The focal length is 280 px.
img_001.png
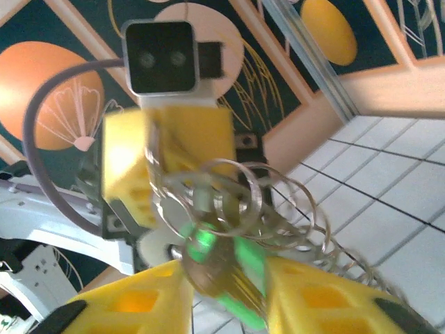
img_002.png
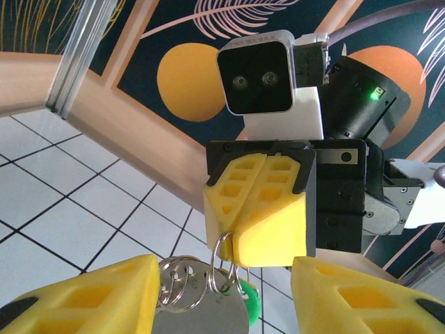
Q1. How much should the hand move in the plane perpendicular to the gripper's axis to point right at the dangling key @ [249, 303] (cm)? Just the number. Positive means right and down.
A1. 1.0, 2.9

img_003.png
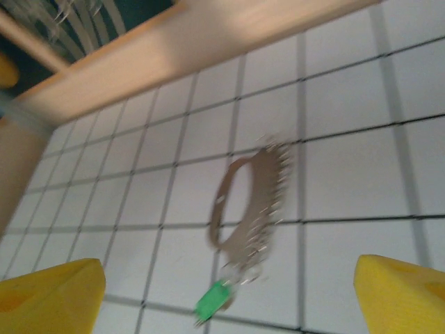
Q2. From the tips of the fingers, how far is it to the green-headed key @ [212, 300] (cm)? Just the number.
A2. 22.9

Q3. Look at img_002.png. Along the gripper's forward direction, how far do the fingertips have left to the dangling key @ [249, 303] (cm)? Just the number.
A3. 0.9

